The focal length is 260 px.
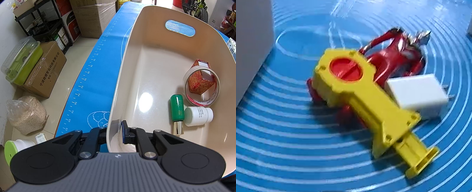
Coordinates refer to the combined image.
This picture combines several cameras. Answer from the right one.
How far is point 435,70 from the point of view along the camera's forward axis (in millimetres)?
264

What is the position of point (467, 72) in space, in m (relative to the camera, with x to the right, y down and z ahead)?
(0.124, -0.030, 0.269)

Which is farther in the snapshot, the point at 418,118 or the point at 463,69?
the point at 463,69

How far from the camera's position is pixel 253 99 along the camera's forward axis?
223mm

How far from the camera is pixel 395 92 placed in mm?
205

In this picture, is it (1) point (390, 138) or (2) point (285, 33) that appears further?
(2) point (285, 33)

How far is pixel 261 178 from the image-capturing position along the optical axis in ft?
0.565

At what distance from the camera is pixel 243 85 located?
0.692 feet

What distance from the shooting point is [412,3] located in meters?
0.368

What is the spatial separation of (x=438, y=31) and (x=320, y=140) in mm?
218

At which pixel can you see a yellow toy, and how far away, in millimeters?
[366,99], 187 millimeters

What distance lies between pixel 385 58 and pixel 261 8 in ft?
0.388

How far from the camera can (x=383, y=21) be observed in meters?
0.323

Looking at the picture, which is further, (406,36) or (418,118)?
(406,36)

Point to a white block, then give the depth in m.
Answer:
[416,97], 0.203 m

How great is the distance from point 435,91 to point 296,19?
7.77 inches

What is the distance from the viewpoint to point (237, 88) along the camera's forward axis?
200 mm

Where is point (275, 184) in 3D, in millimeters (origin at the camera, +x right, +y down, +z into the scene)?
(-56, 60, 170)

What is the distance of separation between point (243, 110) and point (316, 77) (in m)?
0.076
